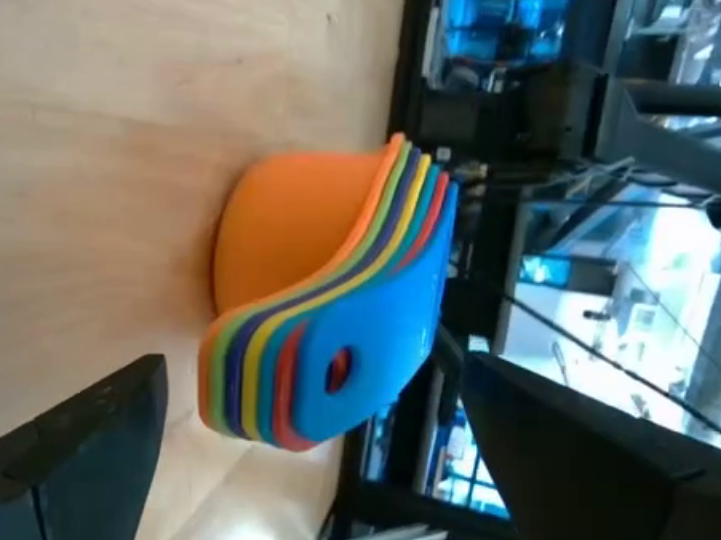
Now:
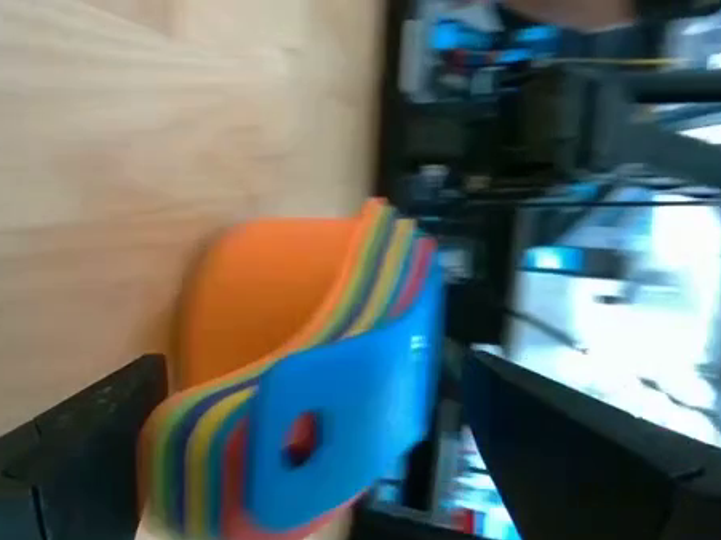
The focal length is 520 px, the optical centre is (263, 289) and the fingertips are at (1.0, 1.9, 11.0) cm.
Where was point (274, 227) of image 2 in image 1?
[301, 162]
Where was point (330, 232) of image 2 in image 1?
[354, 167]
